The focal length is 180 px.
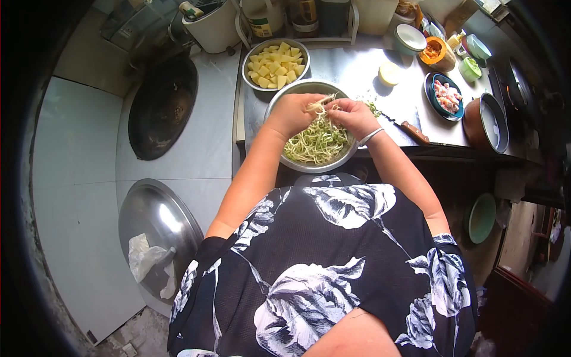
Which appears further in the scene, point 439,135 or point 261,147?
point 439,135

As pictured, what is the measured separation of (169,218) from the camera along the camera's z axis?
1.781ft

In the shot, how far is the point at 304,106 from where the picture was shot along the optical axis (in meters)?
0.306

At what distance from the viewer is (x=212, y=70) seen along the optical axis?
51.1 cm

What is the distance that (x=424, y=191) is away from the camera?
0.927 ft

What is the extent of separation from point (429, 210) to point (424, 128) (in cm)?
38.1

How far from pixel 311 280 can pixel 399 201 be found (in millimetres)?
172

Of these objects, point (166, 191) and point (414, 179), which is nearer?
point (414, 179)

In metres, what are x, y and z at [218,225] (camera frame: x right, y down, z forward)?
(-0.122, 0.062, 0.254)

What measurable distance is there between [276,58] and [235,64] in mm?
163

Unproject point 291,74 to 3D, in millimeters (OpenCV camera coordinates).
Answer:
(-24, -330, 481)

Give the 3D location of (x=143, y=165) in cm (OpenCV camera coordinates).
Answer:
(-64.8, -8.0, 55.5)

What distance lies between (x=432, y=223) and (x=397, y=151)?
0.494 ft

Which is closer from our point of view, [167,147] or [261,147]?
[261,147]

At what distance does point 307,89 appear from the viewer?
438 mm

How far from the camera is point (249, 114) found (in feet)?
1.816

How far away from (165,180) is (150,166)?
0.383 feet

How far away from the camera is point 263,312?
13.5 centimetres

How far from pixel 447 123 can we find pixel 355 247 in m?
0.650

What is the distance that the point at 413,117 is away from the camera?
0.499 m

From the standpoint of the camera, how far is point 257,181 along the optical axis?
0.294m
